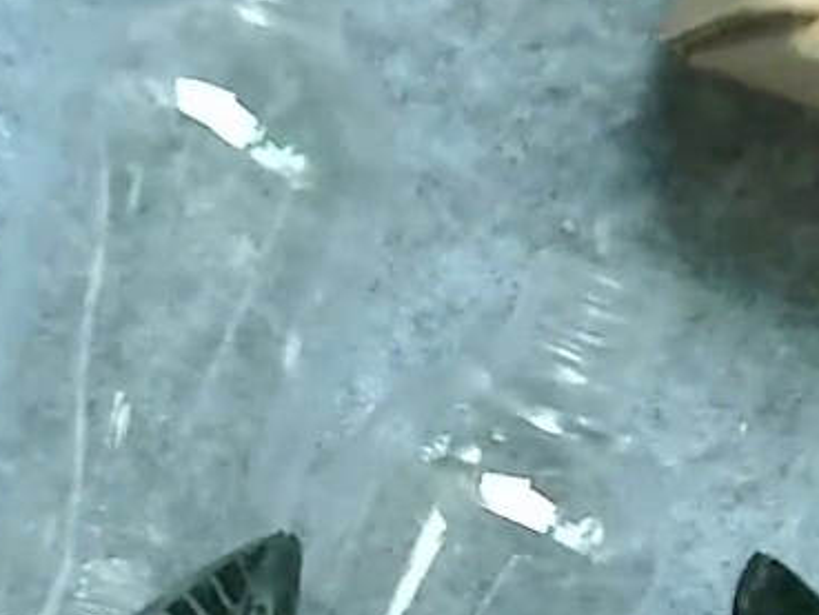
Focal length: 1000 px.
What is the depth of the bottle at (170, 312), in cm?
13.7
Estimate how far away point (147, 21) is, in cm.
13.0
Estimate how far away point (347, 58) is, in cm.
12.9
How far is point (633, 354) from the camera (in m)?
0.137
